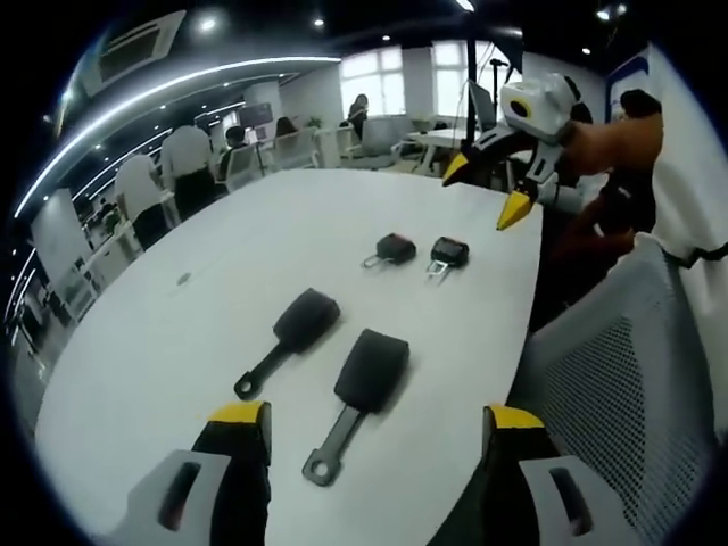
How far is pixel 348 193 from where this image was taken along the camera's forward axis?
23.69 inches

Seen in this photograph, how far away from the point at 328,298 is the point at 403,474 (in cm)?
20.4

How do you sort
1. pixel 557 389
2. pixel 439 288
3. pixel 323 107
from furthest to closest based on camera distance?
pixel 323 107, pixel 439 288, pixel 557 389

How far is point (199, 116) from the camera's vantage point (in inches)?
120.03

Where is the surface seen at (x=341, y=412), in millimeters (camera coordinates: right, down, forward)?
(-28, 110, 196)

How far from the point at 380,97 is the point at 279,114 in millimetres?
2227

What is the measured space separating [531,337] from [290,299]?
1.034 feet

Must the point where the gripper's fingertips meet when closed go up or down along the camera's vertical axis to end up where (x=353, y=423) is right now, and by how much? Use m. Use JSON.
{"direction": "down", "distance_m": 0.059}

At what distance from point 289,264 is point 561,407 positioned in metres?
0.416

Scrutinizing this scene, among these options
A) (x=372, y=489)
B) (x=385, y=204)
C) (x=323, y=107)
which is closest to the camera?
(x=372, y=489)

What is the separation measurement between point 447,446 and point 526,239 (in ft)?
1.326

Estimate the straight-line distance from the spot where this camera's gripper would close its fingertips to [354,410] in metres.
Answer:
0.098

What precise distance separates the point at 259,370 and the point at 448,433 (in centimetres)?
19.9

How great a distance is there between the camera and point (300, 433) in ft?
0.606

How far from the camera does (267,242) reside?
0.442m

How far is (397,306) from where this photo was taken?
295 mm

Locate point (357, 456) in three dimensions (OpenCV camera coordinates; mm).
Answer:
(-13, 141, 169)

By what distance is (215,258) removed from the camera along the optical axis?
0.424 meters

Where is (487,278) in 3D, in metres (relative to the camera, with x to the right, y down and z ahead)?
(0.166, -0.017, 0.322)

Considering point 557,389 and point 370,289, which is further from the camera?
point 370,289

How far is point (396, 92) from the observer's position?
3.256 meters

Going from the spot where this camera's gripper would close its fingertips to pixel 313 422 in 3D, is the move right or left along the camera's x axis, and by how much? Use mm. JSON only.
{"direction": "left", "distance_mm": 58}

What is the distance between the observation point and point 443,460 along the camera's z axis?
16.0 centimetres

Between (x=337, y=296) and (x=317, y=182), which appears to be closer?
(x=337, y=296)

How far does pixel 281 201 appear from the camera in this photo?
2.022ft

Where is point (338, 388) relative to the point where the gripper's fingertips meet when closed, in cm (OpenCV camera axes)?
(-3.4, 2.9, 8.5)

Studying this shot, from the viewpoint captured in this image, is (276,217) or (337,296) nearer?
(337,296)
